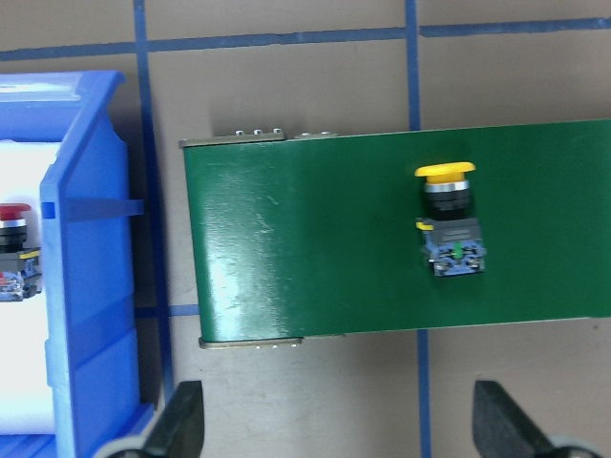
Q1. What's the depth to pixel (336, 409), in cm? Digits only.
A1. 41.5

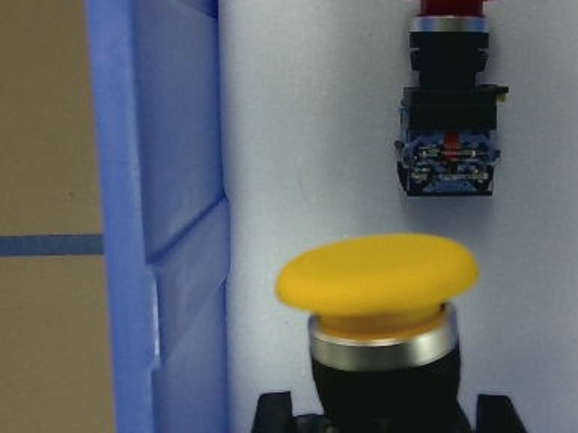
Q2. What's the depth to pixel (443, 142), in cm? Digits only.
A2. 25.6

